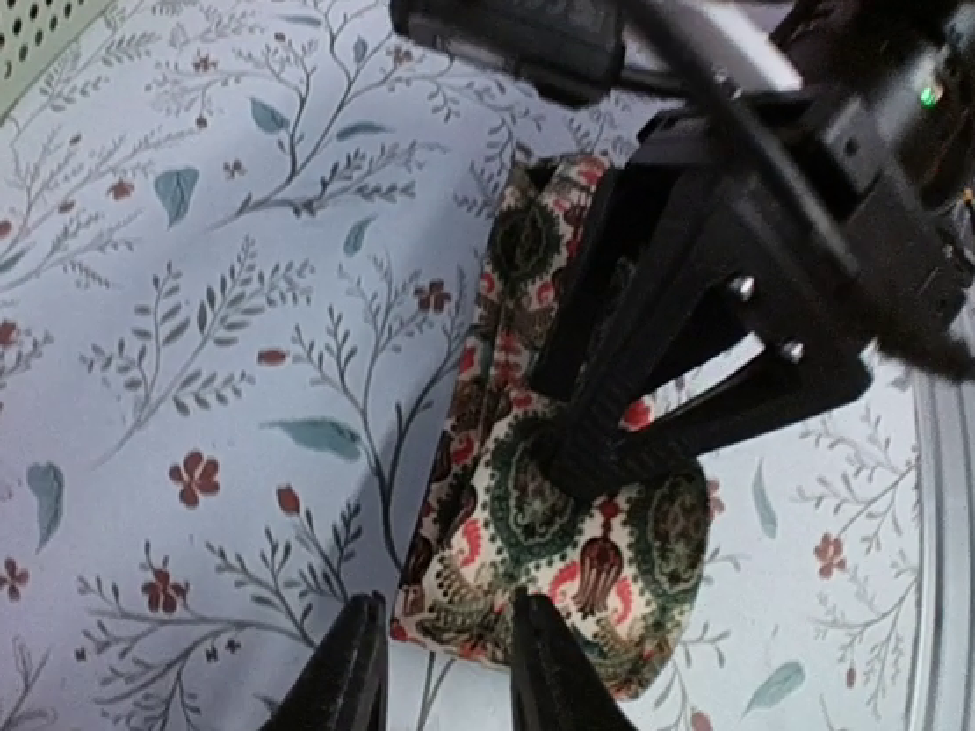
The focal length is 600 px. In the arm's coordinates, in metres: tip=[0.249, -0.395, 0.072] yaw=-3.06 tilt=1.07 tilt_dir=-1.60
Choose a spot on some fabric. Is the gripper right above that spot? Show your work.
Fabric: pixel (615, 561)
Spot straight below the gripper: (418, 634)
Offset right in the image ≈ 0.045 m
Offset up in the image ≈ 0.016 m
Image right, in the arm's axes = (cos(yaw), sin(yaw)) = (cos(-3.06), sin(-3.06)) = (-0.997, -0.082)
Image up, in the arm's axes = (-sin(yaw), cos(yaw)) = (0.082, -0.997)
Move = offset right × image right + offset up × image up = 0.045 × (-0.997, -0.082) + 0.016 × (0.082, -0.997) = (-0.044, -0.020) m
Goal = tip + move = (0.249, -0.395) + (-0.044, -0.020) = (0.205, -0.415) m
Distance to move = √((-0.044)² + (-0.020)²) = 0.048 m
Lined up (within 0.02 m)? 0.048 ≥ 0.02, so no
